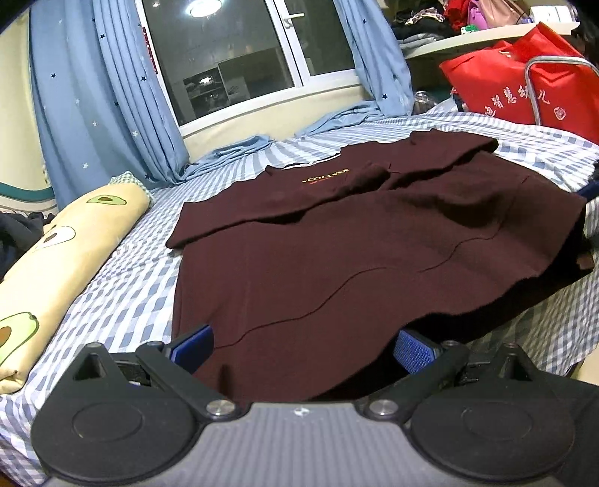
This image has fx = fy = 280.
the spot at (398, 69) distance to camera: 114 cm
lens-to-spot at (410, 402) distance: 6 cm
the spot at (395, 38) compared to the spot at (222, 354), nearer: the spot at (222, 354)
